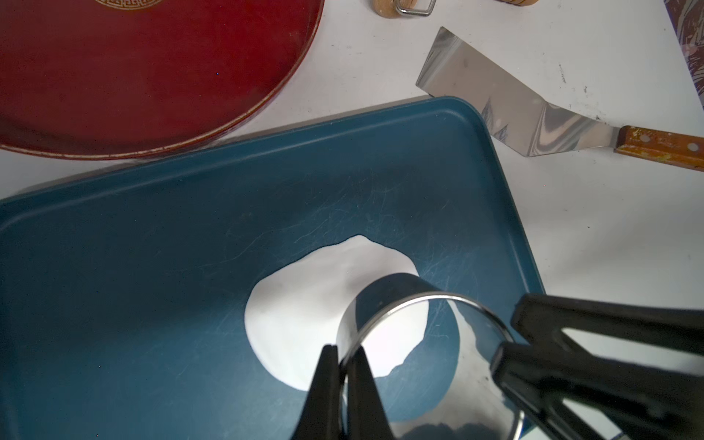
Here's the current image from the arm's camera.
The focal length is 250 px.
**Question:** Pick the farther one: the metal spatula located at (514,103) or the blue tray located at (152,248).
**Answer:** metal spatula

**Question:** If I drew a straight line from the dough located at (301,312) to the metal spatula located at (514,103), how long would it be (cm)? A rough figure will do. Leave out the unit.
**Answer:** 28

**Question:** I need to know: is the spot at (275,28) over 10 centimetres from the camera?
**Answer:** Yep

**Question:** Measure the spot at (103,142) to the blue tray located at (152,248), straight line. I need it in cm. A rough figure will do. Leave out the unit.
**Answer:** 8

**Question:** What's the 3D distance the spot at (561,272) to the spot at (81,199) (cm)? A rough figure will do. Leave out the unit.
**Answer:** 40

**Question:** For this image, determine the depth of the spot at (342,233). I need it in cm. A rough figure will do. Leave out the unit.
**Answer:** 20

